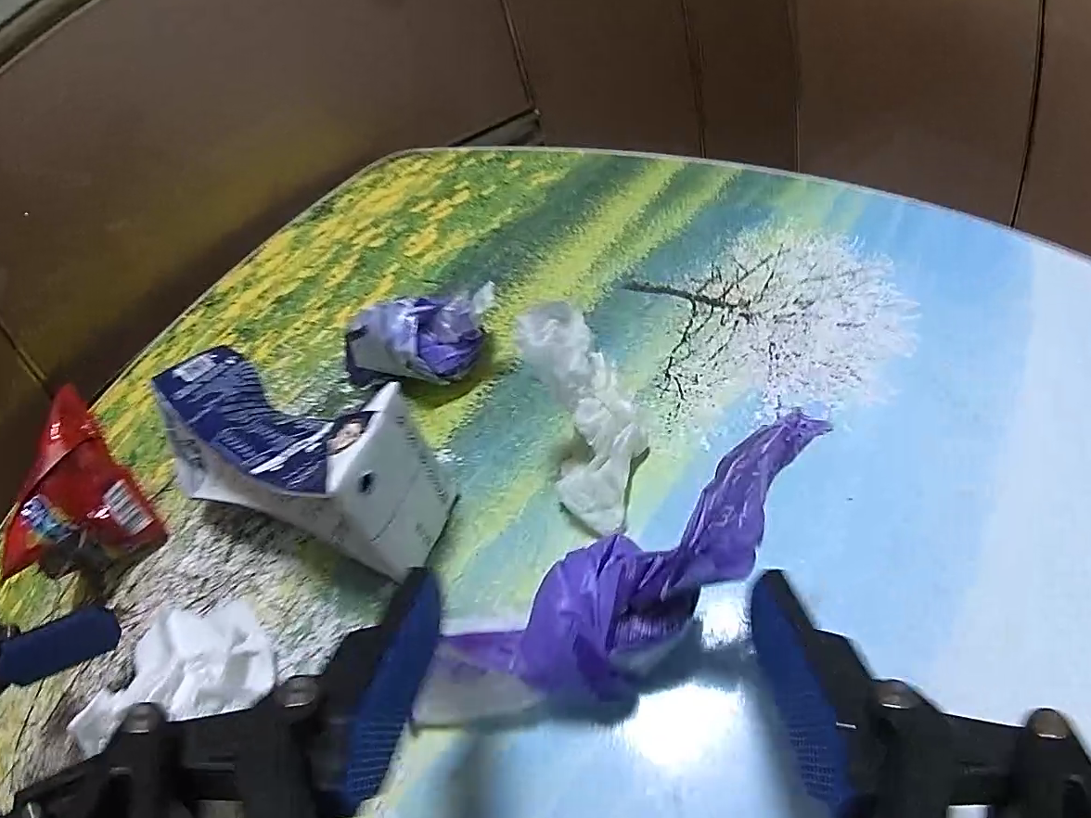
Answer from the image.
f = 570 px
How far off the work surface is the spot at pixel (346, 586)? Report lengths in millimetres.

roughly 0 mm

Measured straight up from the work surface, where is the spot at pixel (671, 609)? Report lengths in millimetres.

roughly 27 mm

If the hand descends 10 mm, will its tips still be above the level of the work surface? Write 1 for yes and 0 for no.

1

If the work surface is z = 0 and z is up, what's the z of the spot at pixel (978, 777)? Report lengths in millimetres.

roughly 59 mm

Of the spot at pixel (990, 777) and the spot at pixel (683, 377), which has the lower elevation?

the spot at pixel (683, 377)

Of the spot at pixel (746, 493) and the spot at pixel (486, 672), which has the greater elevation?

the spot at pixel (746, 493)

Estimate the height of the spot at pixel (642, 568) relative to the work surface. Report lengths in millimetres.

roughly 32 mm

